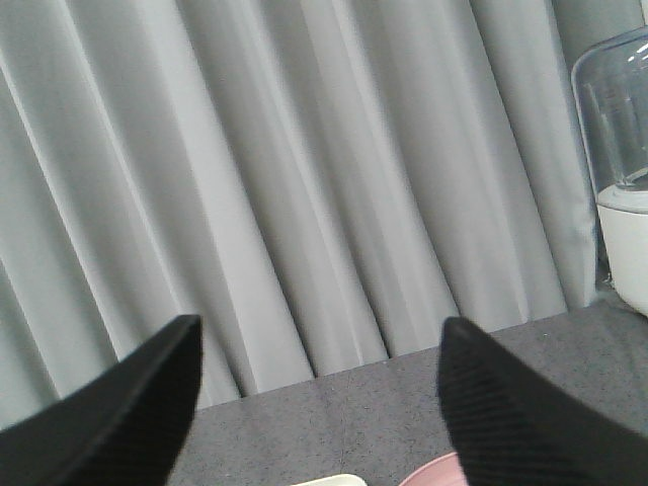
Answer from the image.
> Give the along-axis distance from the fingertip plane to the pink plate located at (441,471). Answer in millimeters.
275 mm
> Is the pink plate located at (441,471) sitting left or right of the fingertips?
Right
